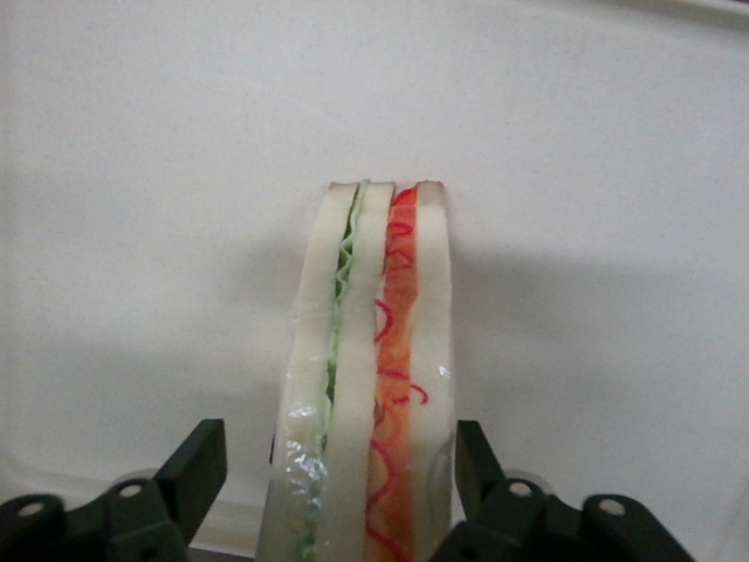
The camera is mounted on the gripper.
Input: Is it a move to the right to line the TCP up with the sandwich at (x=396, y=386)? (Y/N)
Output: Y
